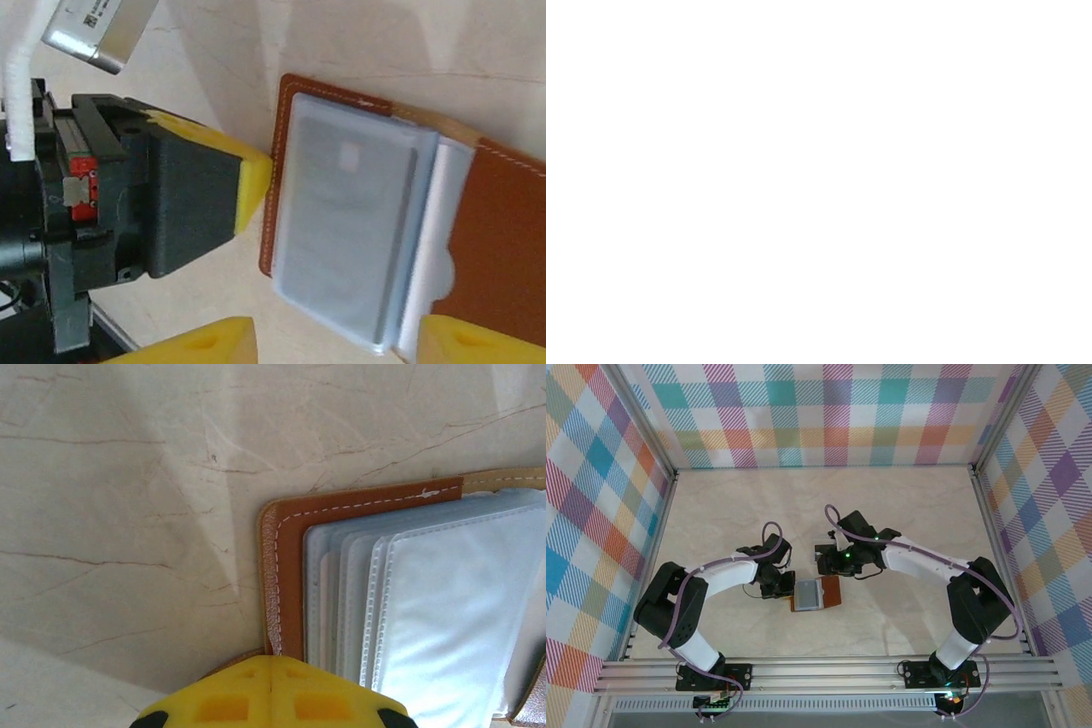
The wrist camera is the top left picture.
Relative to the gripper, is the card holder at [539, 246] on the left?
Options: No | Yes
No
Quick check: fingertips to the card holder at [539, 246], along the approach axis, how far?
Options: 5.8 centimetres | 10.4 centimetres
5.8 centimetres
